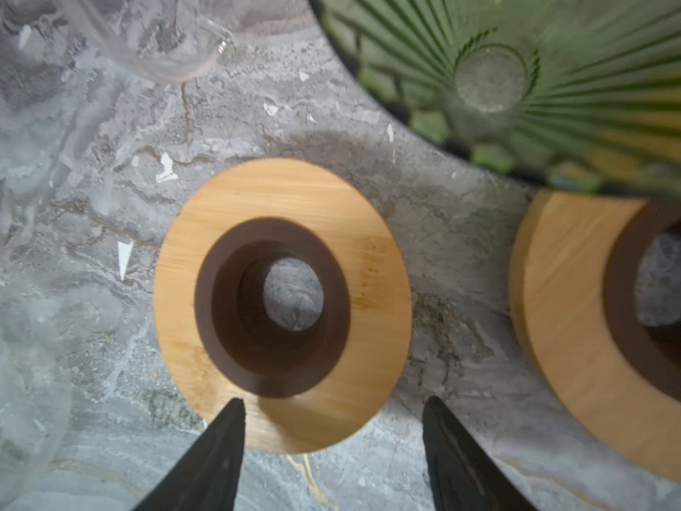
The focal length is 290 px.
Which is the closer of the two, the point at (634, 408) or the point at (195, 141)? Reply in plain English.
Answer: The point at (634, 408), I think.
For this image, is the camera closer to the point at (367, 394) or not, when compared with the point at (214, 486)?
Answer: Nope
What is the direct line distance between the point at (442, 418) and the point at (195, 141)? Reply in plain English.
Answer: About 5.8 in.
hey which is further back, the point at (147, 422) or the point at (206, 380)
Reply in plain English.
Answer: The point at (147, 422) is deeper.
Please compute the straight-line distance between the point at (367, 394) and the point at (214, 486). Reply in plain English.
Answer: Around 2.0 in.
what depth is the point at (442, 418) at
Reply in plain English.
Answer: Looks like 3.3 in.
